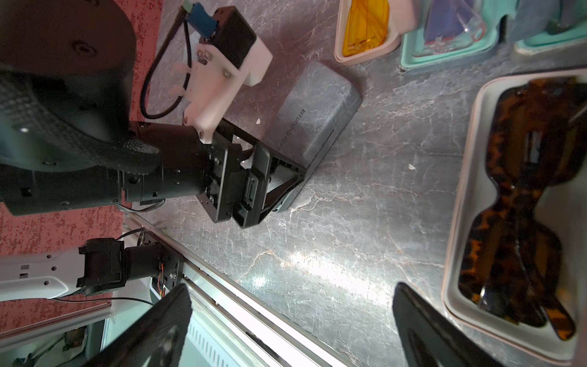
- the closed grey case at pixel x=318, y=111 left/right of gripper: right
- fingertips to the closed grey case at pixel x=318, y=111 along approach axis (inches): 6.3
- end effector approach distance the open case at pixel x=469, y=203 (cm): 7.7
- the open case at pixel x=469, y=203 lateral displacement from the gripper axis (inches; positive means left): -5.6
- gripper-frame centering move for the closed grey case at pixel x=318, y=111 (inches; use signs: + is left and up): -1.1, 2.0
